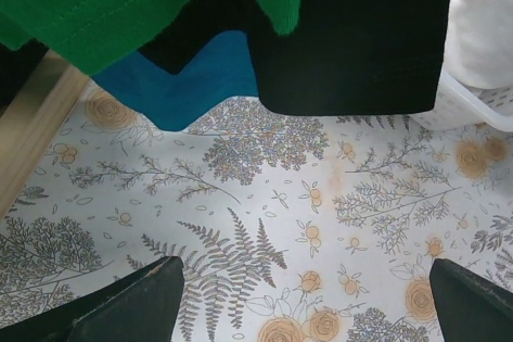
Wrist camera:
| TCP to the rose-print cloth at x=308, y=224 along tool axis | 6.3 inches. |
